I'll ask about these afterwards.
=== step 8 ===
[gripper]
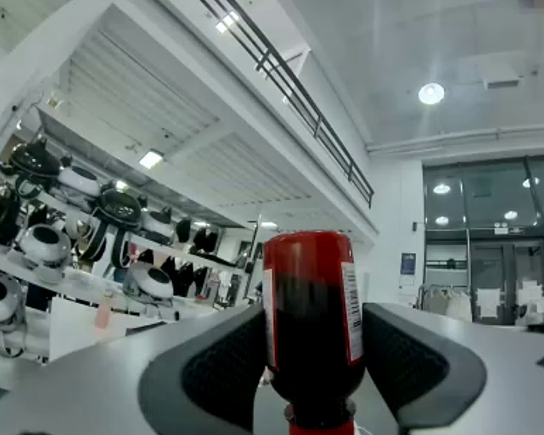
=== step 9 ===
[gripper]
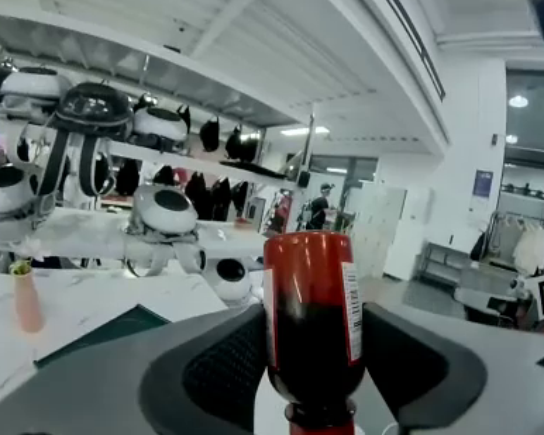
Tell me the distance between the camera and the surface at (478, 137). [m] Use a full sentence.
The range from the camera to the surface at (478, 137) is 2.43 metres.
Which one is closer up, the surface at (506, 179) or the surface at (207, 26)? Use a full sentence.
Looking at the surface at (506, 179) and the surface at (207, 26), what sits nearer the lens is the surface at (207, 26).
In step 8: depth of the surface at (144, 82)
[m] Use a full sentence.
The image puts the surface at (144, 82) at a depth of 1.92 metres.
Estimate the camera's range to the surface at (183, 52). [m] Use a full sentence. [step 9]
The range from the camera to the surface at (183, 52) is 2.23 metres.
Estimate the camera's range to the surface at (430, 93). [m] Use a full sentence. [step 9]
Seen from the camera, the surface at (430, 93) lies at a depth of 1.80 metres.
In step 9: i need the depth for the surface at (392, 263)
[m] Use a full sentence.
The z-distance from the camera to the surface at (392, 263) is 3.34 metres.
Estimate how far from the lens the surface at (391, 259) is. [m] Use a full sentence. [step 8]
The depth of the surface at (391, 259) is 3.95 metres.
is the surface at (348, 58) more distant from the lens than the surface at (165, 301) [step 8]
Yes
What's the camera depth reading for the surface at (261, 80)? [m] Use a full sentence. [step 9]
The distance between the lens and the surface at (261, 80) is 2.78 metres.
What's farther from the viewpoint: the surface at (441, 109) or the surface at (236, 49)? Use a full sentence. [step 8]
Measured from the camera, the farther of the surface at (441, 109) and the surface at (236, 49) is the surface at (441, 109).
